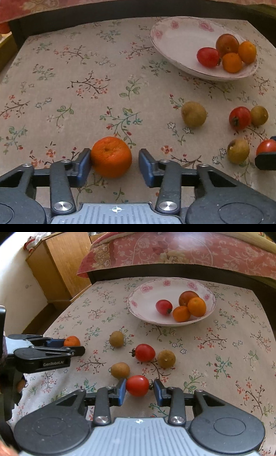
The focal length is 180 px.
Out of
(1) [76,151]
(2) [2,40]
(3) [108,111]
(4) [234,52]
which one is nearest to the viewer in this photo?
(1) [76,151]

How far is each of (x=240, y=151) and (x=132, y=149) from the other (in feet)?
0.36

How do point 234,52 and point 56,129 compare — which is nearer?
point 56,129

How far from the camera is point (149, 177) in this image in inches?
4.08

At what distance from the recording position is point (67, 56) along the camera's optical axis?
0.884ft

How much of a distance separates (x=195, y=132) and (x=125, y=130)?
0.252 feet

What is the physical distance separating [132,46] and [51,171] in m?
0.26

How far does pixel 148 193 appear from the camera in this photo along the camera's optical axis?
0.485 ft

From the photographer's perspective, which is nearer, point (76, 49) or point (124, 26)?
point (76, 49)

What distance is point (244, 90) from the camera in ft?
0.77

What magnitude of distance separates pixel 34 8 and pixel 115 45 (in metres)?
0.20

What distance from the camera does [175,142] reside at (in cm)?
18.1

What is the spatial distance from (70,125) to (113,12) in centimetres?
27.4

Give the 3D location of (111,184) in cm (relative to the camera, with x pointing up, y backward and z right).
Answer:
(-6.6, -15.1, -2.3)

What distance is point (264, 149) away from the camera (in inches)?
5.80

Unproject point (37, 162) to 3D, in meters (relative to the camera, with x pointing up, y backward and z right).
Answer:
(-0.053, -0.156, -0.101)

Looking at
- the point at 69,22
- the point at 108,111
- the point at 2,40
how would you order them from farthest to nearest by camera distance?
the point at 2,40 → the point at 69,22 → the point at 108,111

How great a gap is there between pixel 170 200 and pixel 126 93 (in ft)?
0.55

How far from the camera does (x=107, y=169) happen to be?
0.432 ft

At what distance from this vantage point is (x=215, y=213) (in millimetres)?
55

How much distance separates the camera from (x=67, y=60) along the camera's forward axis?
10.34 inches

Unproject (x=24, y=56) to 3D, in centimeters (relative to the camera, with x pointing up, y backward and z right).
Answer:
(10.8, -27.5, -21.1)
